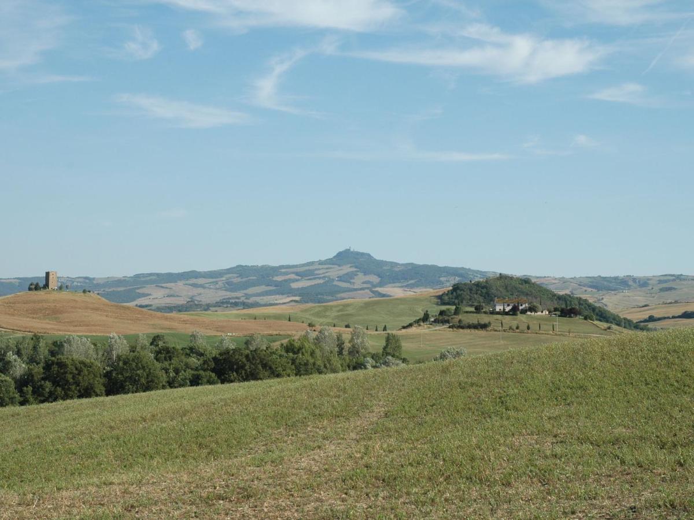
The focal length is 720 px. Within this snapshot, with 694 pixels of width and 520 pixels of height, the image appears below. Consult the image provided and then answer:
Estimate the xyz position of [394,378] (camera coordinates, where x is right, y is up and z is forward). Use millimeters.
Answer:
(2512, -6256, 37750)

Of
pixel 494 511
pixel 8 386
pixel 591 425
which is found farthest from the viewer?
pixel 8 386

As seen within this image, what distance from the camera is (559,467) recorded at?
2017 centimetres

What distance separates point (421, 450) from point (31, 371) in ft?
180

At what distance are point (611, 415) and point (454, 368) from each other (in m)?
12.9

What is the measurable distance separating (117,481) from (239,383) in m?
28.5

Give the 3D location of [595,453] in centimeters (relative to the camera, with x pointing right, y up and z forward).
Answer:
(740, -577, 2133)

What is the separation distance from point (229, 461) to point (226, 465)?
3.26 feet

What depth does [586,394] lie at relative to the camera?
29391mm

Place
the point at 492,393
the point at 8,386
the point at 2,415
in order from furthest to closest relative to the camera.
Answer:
1. the point at 8,386
2. the point at 2,415
3. the point at 492,393

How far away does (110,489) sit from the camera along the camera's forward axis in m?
21.6

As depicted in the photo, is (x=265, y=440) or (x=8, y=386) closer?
(x=265, y=440)

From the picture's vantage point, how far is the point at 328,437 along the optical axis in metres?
27.5

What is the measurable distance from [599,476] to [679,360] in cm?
1558

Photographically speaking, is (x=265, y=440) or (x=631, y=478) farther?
(x=265, y=440)

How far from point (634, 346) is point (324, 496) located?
23.1m

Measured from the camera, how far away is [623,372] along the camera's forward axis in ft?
104

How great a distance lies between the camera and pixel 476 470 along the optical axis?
20391 millimetres

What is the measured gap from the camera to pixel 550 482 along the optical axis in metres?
18.9

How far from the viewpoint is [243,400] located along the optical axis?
36750mm

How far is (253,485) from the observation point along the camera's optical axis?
20.7m

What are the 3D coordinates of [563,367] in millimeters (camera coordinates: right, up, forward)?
(10241, -5086, 34000)
